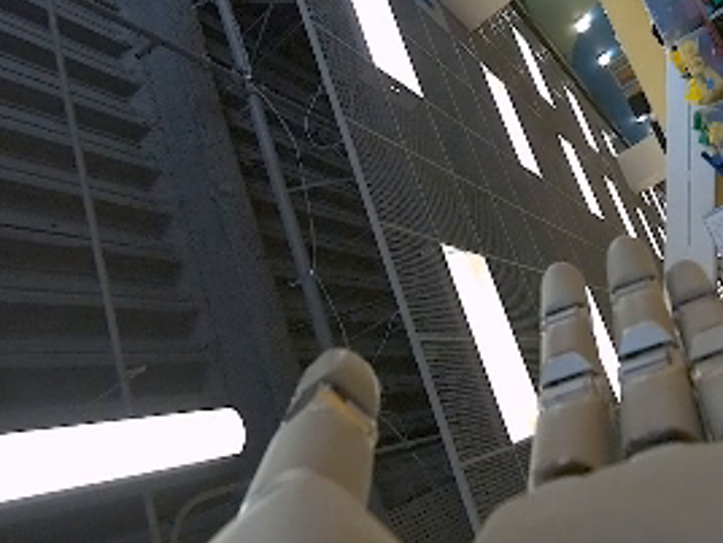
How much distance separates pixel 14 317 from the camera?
8.255 ft

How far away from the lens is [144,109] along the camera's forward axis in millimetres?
3460

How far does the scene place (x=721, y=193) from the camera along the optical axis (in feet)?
14.723

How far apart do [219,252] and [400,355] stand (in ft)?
3.304

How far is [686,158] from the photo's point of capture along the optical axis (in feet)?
15.268

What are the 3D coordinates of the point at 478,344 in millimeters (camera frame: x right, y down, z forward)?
(640, 360, 3139)

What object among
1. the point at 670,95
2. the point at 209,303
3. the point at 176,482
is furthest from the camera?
the point at 670,95

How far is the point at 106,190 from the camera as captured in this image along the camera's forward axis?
309.7 cm

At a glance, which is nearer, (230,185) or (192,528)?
(192,528)

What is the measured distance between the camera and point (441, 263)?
3202 millimetres

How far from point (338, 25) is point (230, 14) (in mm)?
682

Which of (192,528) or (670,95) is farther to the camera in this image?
(670,95)

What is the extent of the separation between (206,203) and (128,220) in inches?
13.41

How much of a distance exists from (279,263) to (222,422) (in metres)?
1.512

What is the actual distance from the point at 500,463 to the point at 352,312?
1080mm

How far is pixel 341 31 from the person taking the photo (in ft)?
11.298

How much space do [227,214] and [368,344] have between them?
90.2cm

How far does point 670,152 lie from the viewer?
15.695 feet

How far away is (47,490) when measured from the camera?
153.2 centimetres

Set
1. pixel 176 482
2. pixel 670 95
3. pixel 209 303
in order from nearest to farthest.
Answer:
pixel 176 482
pixel 209 303
pixel 670 95

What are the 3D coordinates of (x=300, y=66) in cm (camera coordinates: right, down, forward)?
(-33.7, -118.4, 398.1)

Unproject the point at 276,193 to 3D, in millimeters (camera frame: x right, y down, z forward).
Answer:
(-414, -381, 3391)
